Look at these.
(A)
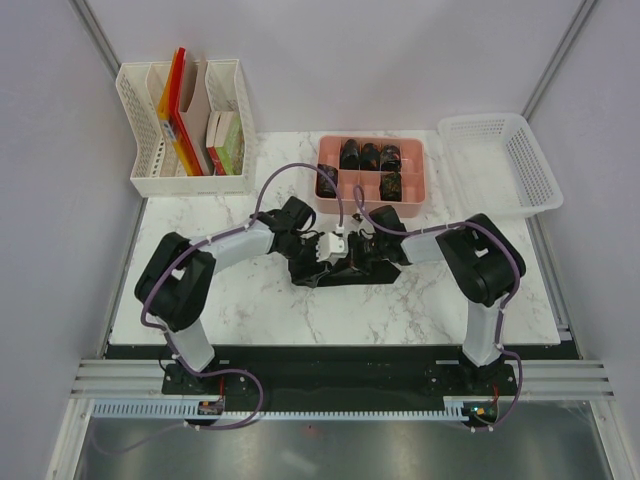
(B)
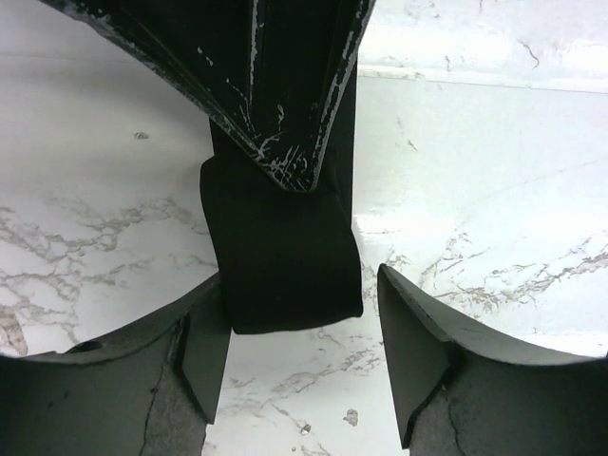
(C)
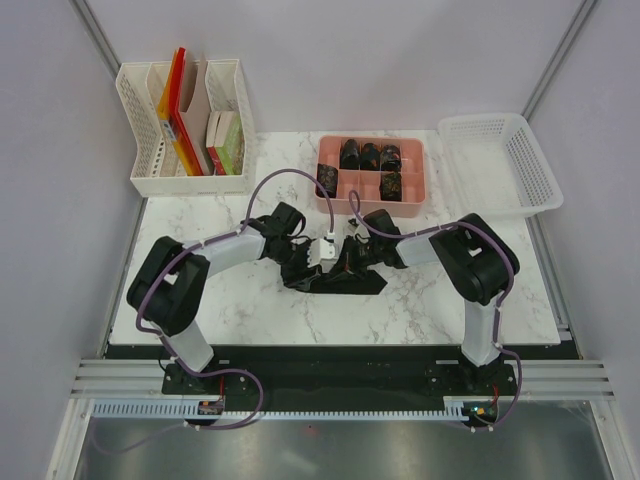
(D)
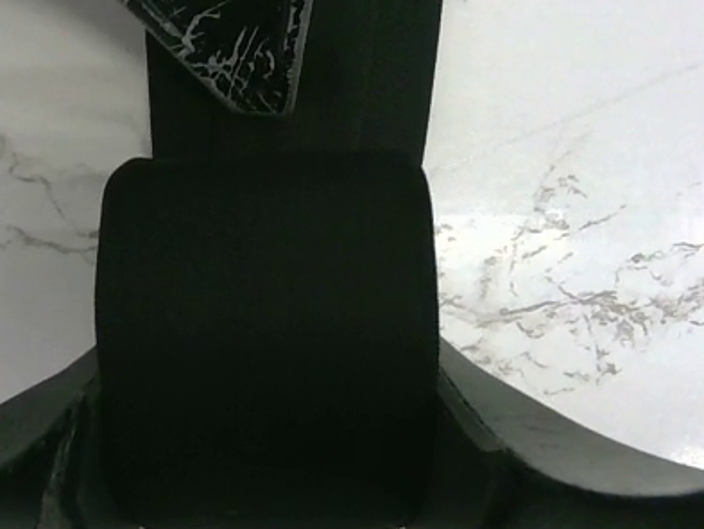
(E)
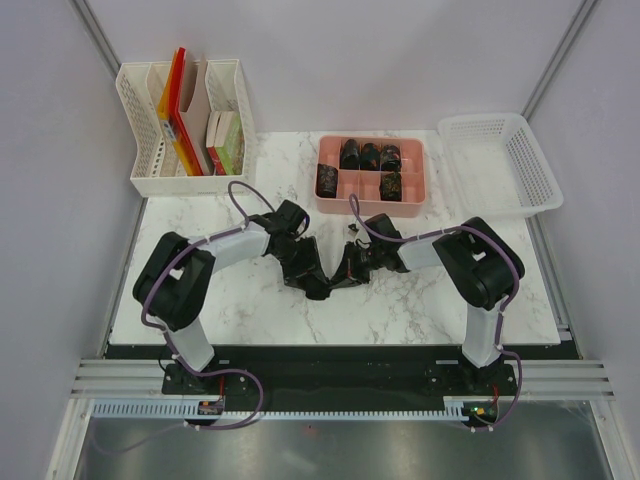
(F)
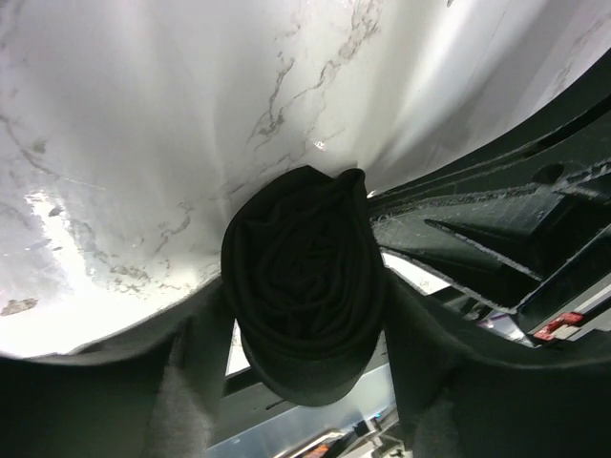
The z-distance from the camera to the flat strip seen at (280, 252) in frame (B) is 5 inches.
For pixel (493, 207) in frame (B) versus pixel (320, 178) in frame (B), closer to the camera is pixel (320, 178) in frame (B).
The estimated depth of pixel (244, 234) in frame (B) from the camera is 5 inches.
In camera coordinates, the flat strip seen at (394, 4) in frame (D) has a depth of 6 inches.
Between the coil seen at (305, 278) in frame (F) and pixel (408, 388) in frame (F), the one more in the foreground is pixel (408, 388) in frame (F).
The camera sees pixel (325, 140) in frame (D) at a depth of 6 inches.
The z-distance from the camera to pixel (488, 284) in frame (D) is 7 inches.
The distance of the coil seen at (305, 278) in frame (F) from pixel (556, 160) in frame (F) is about 4 inches.
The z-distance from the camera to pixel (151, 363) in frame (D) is 4 inches.
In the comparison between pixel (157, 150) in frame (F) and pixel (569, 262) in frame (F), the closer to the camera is pixel (157, 150) in frame (F).
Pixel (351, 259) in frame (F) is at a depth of 5 inches.
